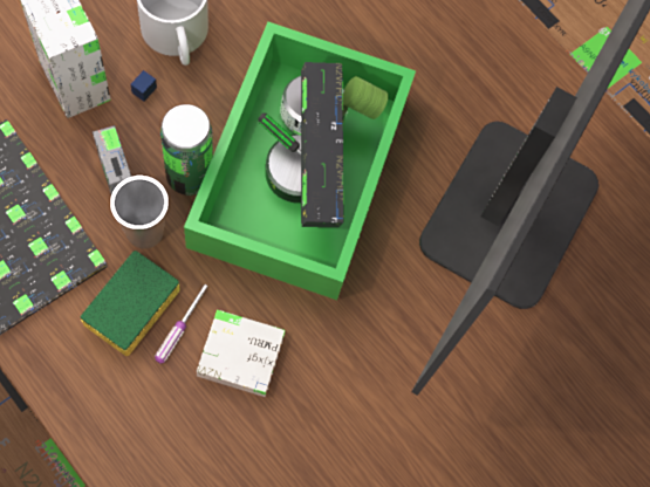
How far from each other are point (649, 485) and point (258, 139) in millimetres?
645

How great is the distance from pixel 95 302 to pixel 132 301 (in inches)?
1.75

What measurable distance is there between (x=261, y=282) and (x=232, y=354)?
0.107 meters

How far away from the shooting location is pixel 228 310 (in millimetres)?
1397

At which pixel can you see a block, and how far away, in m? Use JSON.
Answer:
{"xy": [143, 86], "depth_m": 1.461}

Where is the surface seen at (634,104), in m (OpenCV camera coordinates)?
(0.682, -0.306, 2.517)

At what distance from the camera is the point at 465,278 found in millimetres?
1429

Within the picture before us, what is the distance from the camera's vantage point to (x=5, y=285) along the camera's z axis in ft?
4.498

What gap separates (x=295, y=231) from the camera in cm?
143.6

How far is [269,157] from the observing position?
1.429 meters

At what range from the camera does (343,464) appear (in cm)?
134.6

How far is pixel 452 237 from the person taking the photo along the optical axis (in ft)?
4.736

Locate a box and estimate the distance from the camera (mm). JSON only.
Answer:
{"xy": [66, 47], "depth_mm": 1318}

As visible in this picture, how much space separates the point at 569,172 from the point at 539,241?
0.108 metres

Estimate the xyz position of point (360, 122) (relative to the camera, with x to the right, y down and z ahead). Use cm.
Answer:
(4.6, -16.0, 149.4)

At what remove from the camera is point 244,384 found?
1342 millimetres

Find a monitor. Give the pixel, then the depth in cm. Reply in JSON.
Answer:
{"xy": [568, 204], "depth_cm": 147.2}
